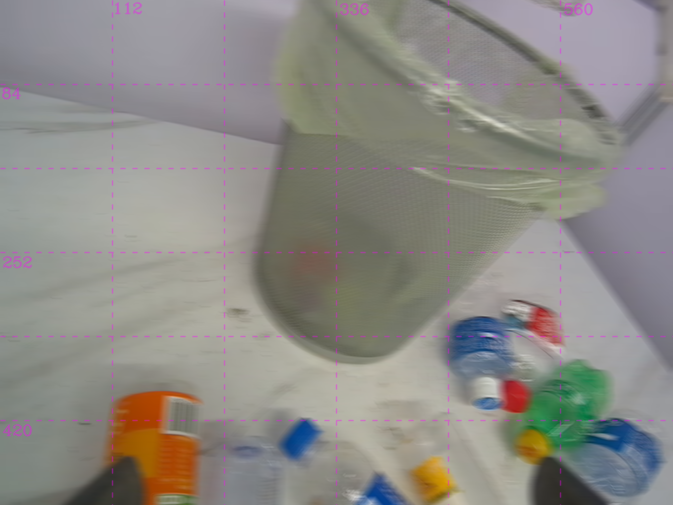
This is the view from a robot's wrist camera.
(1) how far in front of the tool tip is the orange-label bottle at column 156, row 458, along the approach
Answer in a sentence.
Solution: Projected onto the approach axis, the distance from the fingertips to the orange-label bottle at column 156, row 458 comes to 108 mm.
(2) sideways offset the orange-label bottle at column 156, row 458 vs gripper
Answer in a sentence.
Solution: The horizontal offset in the image from the tool tip to the orange-label bottle at column 156, row 458 is 120 mm left.
